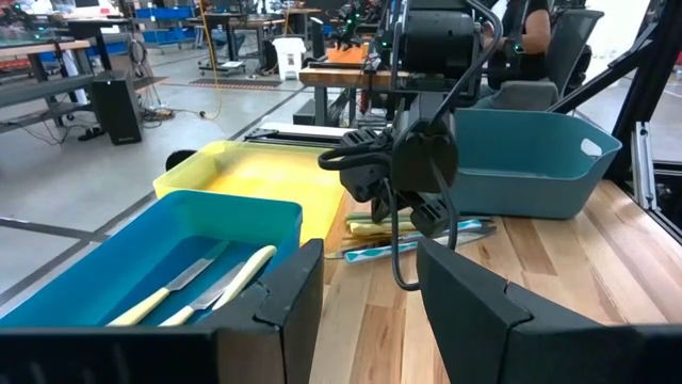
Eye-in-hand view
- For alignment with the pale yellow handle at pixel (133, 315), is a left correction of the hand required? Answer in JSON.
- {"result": true}
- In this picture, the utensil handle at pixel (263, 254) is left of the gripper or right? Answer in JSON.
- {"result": "left"}
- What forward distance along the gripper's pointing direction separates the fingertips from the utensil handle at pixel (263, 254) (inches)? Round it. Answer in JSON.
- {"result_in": 11}
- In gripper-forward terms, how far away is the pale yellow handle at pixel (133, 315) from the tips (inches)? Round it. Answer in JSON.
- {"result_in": 7}
